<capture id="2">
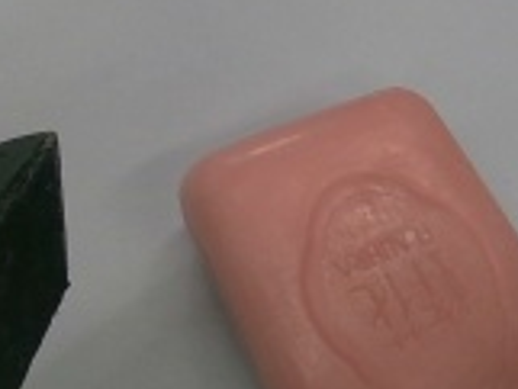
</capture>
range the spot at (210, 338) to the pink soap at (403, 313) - 4 cm
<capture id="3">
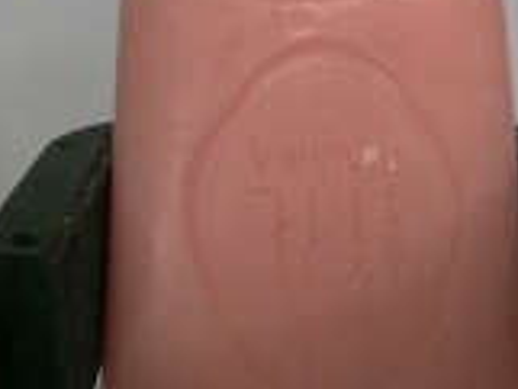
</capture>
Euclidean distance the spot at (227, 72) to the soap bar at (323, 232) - 2 cm
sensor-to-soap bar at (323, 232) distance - 8 cm
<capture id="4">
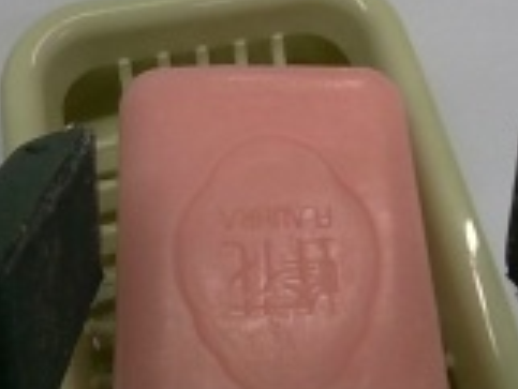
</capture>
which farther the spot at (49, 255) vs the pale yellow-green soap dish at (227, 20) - the pale yellow-green soap dish at (227, 20)
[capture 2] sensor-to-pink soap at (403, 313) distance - 12 cm
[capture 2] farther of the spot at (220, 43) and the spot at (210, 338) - the spot at (220, 43)
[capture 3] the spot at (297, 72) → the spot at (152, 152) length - 2 cm
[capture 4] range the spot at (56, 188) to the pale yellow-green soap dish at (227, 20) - 8 cm
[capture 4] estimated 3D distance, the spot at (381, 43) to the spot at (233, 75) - 4 cm
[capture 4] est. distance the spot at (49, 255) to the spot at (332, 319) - 4 cm
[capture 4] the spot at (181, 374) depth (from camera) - 10 cm
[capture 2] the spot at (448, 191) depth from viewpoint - 13 cm
